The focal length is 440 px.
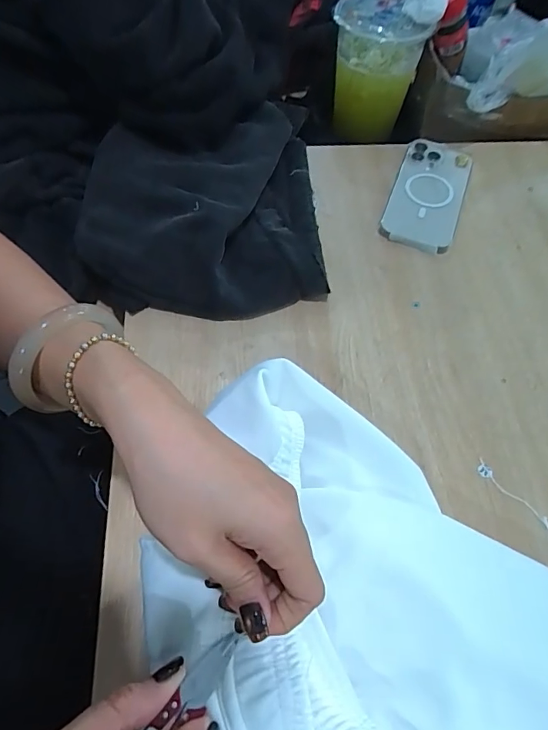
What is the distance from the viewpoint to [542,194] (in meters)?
0.52

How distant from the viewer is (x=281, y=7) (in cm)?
54.7

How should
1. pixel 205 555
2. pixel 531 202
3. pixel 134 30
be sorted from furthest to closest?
pixel 531 202
pixel 134 30
pixel 205 555

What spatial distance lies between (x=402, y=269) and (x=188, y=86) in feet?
0.91

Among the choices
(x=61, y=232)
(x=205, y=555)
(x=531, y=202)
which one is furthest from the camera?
(x=531, y=202)

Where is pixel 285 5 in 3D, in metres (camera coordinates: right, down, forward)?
(0.014, -0.441, 0.545)

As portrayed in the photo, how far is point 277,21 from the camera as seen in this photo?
0.56 metres

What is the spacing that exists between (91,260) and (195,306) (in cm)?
10.6

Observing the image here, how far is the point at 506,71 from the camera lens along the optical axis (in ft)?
1.60

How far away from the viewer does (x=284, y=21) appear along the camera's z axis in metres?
0.57

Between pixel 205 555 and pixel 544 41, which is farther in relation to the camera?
pixel 544 41

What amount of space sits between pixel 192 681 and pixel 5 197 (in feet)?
1.55

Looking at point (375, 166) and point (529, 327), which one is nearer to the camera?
point (529, 327)

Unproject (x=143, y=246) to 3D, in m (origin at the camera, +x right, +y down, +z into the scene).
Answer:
(-0.122, -0.111, 0.413)

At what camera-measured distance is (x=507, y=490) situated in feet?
1.16

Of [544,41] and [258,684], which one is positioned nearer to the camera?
[258,684]

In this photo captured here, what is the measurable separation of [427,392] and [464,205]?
23.9 cm

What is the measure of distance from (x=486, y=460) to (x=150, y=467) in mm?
286

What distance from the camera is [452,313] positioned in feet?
1.42

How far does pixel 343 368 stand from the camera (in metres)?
0.40

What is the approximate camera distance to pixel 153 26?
38.4 centimetres

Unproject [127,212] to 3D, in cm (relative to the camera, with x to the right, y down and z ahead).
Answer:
(-13.9, -14.5, 42.0)
